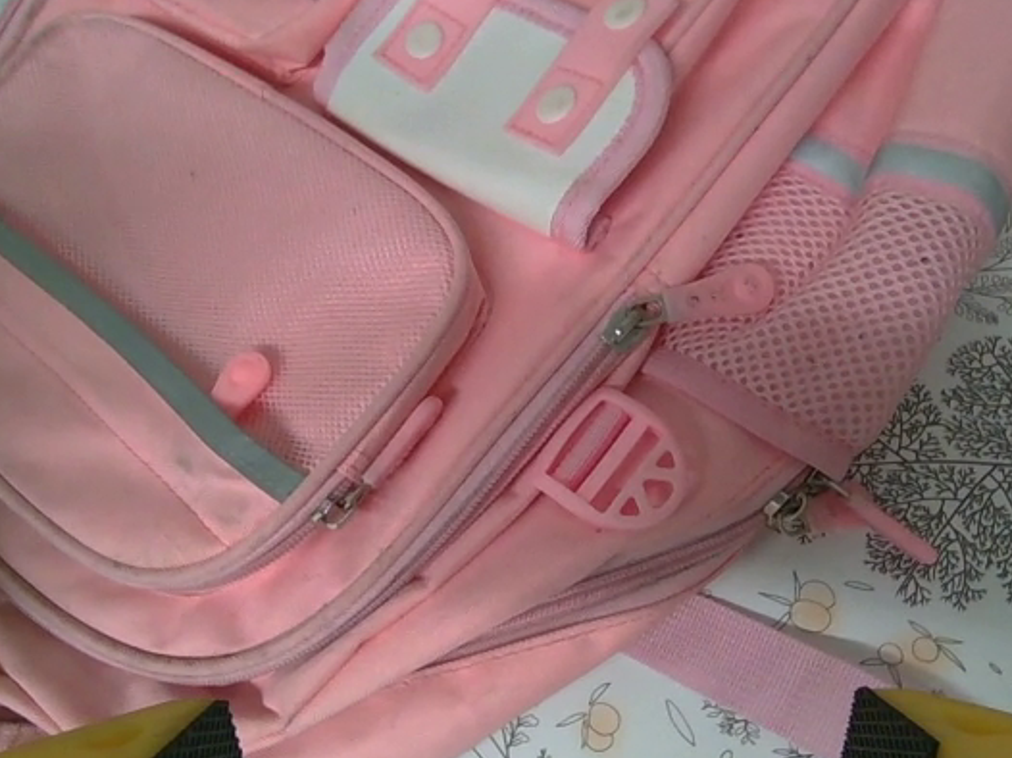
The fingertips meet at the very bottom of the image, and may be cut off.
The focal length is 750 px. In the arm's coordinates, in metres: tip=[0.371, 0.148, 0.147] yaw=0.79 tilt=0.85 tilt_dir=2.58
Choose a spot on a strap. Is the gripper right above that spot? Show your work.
Strap: at (759, 666)
Where the gripper would land: (652, 735)
Gap right in the picture: about 0.031 m
Gap up in the picture: about 0.017 m
Picture right, in the arm's axes = (cos(yaw), sin(yaw)) = (cos(0.79), sin(0.79)) = (0.704, 0.710)
Picture up, in the arm's axes = (-sin(yaw), cos(yaw)) = (-0.710, 0.704)
Move = gap right * picture right + gap up * picture up = 0.031 * (0.704, 0.710) + 0.017 * (-0.710, 0.704) = (0.010, 0.034) m
Goal = tip + move = (0.371, 0.148) + (0.010, 0.034) = (0.381, 0.182) m
Distance to move = sqrt(0.010^2 + 0.034^2) = 0.035 m
Lined up (within 0.02 m)? 0.035 >= 0.02, so no
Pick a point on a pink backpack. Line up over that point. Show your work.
Pink backpack: at (393, 385)
Where the gripper would land: (652, 735)
Gap right in the picture: about -0.053 m
Gap up in the picture: about 0.084 m
Picture right, in the arm's axes = (cos(yaw), sin(yaw)) = (cos(0.79), sin(0.79)) = (0.704, 0.710)
Picture up, in the arm's axes = (-sin(yaw), cos(yaw)) = (-0.710, 0.704)
Move = gap right * picture right + gap up * picture up = -0.053 * (0.704, 0.710) + 0.084 * (-0.710, 0.704) = (-0.097, 0.022) m
Goal = tip + move = (0.371, 0.148) + (-0.097, 0.022) = (0.274, 0.170) m
Distance to move = sqrt((-0.097)^2 + 0.022^2) = 0.099 m
Lined up before the move (within 0.02 m)? 0.099 >= 0.02, so no
